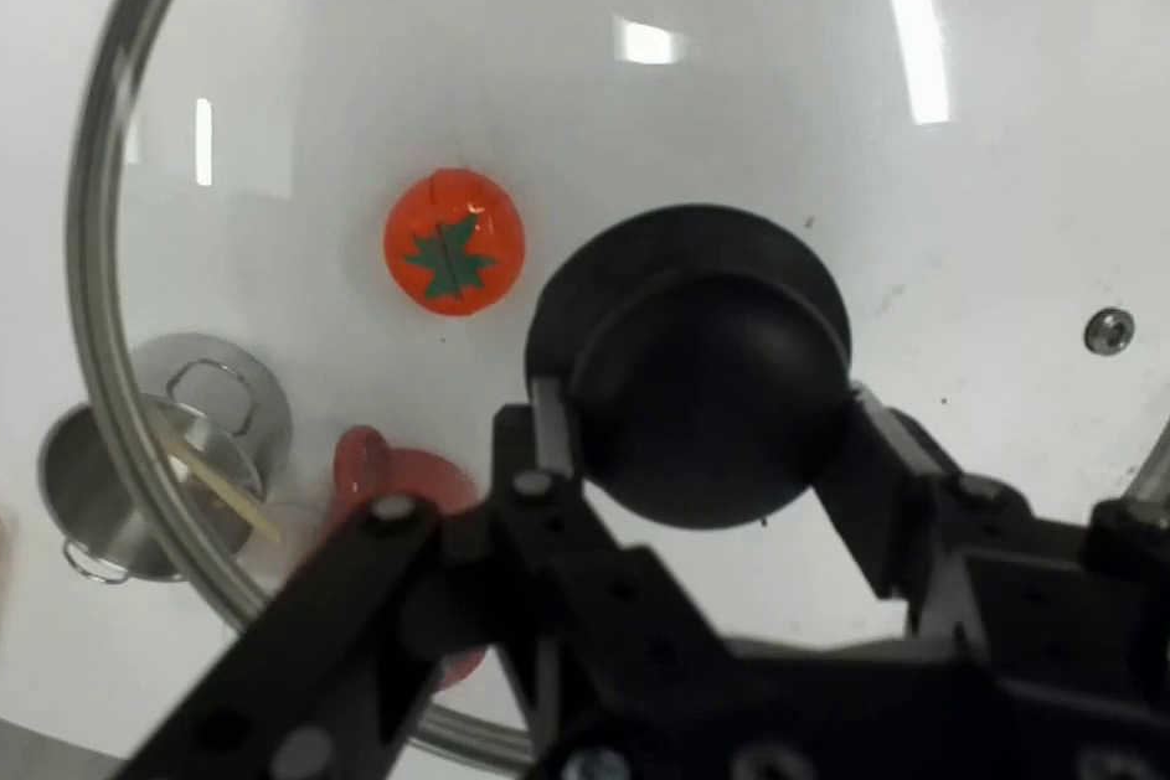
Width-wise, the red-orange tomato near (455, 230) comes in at 6 cm.
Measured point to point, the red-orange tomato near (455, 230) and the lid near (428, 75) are 7 cm apart.
